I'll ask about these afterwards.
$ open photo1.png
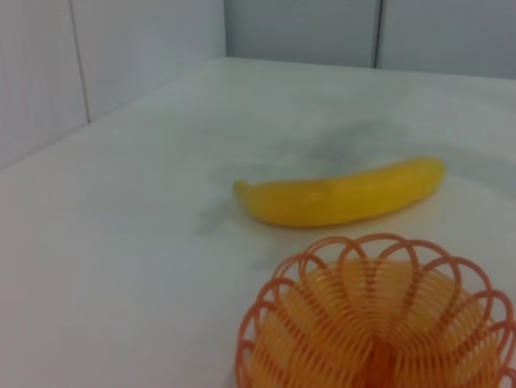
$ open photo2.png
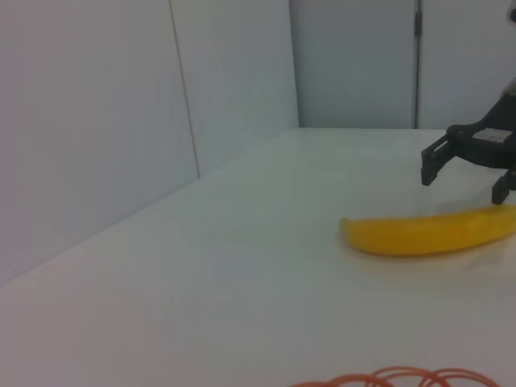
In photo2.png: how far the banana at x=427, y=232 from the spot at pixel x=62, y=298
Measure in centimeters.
35.9
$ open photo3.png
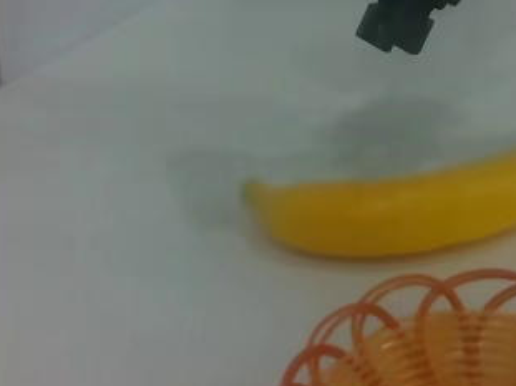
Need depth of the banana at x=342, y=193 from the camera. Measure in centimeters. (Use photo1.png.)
47.1
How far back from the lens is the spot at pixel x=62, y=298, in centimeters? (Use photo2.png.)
48.2
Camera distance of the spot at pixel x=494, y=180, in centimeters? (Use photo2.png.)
65.3
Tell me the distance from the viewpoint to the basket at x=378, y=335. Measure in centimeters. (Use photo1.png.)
34.1
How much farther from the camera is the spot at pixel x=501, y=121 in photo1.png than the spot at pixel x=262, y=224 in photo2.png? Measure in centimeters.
9.5
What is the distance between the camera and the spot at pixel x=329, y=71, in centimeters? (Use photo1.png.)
89.2
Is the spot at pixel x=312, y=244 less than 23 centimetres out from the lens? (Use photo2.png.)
no
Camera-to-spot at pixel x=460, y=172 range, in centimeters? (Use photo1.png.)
57.0
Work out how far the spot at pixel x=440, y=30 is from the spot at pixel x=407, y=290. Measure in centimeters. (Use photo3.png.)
39.3
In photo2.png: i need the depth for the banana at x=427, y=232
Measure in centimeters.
47.3
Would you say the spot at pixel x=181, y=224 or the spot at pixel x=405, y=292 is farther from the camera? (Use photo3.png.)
spot at pixel x=181, y=224
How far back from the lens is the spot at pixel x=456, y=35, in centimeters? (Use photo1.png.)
86.7
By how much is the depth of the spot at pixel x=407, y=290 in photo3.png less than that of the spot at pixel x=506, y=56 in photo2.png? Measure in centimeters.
39.8
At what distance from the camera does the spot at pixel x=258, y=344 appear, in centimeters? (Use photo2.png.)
38.2
